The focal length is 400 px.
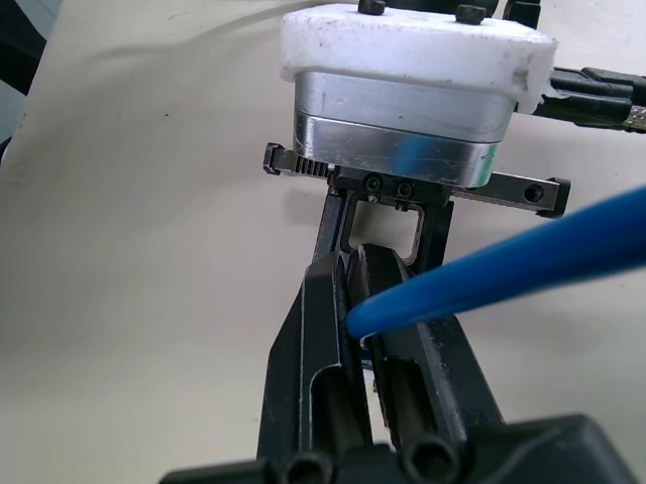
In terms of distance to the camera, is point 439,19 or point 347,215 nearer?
point 439,19

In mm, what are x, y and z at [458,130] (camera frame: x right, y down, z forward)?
(28, -23, 80)

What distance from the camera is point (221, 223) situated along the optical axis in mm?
188

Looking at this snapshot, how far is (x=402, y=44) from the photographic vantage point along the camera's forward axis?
71 millimetres

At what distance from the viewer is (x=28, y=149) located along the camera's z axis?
21.2 centimetres

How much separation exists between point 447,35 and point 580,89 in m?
0.065

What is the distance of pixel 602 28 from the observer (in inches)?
7.81

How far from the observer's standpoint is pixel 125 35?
0.224 meters

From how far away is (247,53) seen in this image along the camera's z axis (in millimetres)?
217

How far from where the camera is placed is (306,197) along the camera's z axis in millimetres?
189

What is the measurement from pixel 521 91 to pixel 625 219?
0.160 feet

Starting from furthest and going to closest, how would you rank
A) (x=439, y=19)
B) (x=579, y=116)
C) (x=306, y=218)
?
(x=306, y=218), (x=579, y=116), (x=439, y=19)

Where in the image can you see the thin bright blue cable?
(504, 273)

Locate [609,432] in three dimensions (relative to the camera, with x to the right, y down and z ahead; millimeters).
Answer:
(110, 72, 151)

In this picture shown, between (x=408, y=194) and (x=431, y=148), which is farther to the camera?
(x=408, y=194)

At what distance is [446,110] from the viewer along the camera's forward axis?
0.256ft

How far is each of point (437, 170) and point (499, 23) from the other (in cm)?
2.9

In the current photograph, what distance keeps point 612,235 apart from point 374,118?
55 millimetres
